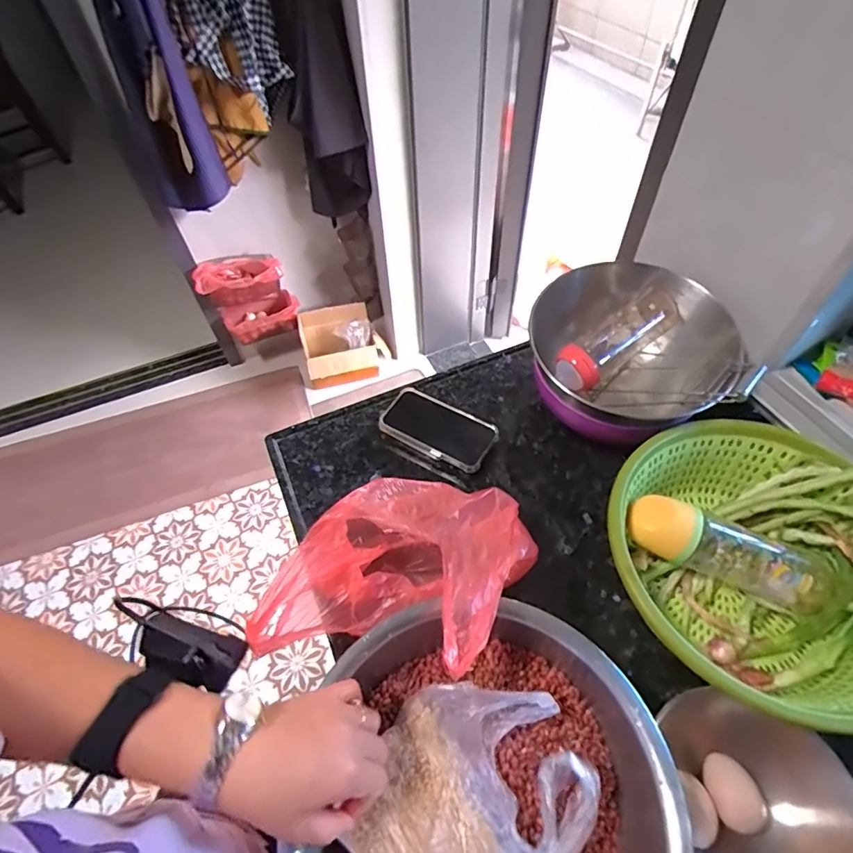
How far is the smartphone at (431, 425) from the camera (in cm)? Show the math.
Edge pixels: (387, 408), (488, 453)
Actual size across the line of sight ≈ 15.2 cm
Size in pixels = √((488 - 387)² + (453 - 408)²) = 111 px
Focal length ≈ 490 px
Depth = focal length · actual size / size in pixels = 490 · 15.2 / 111 = 67.1 cm
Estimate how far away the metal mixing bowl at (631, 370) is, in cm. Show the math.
Edge pixels: (530, 345), (744, 345)
Actual size across the line of sight ≈ 27.8 cm
Size in pixels = 744 - 530 = 214 px
Depth = focal length · actual size / size in pixels = 490 · 27.8 / 214 = 63.7 cm
